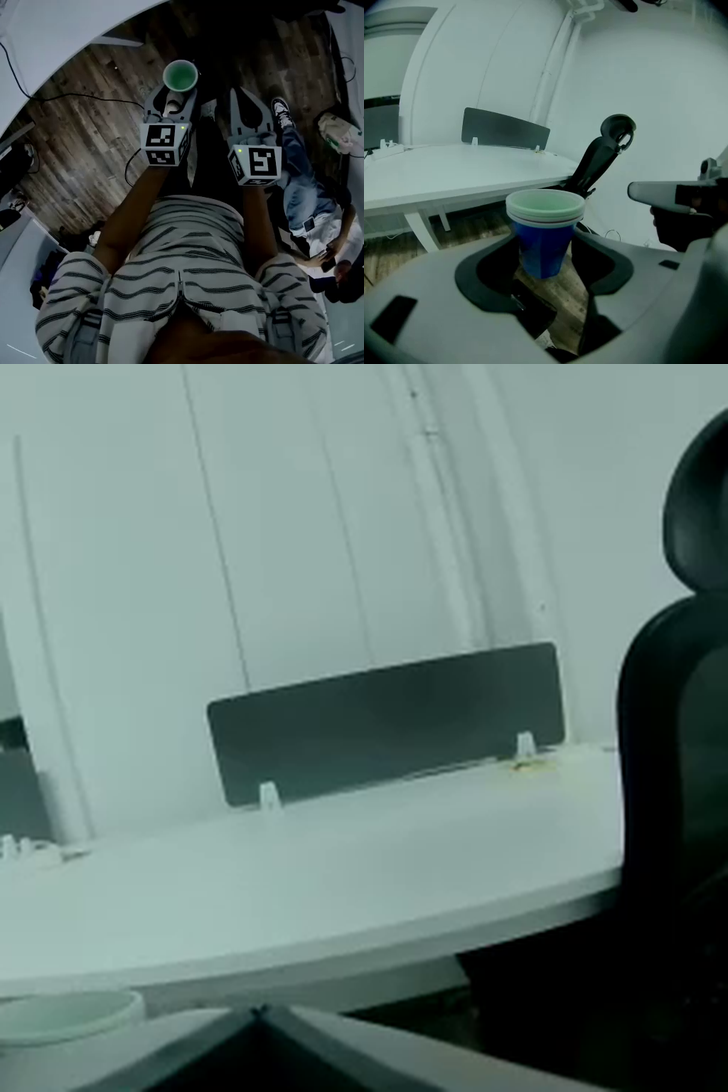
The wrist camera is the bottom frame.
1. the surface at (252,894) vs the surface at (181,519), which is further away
The surface at (181,519).
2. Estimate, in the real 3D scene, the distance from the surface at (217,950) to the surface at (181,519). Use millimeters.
988 millimeters.
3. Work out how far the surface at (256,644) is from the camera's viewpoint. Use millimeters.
1031 millimeters.
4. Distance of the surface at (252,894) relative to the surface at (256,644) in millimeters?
676 millimeters.
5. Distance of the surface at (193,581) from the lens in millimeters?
997 millimeters.
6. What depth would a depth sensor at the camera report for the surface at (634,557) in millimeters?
994 millimeters.
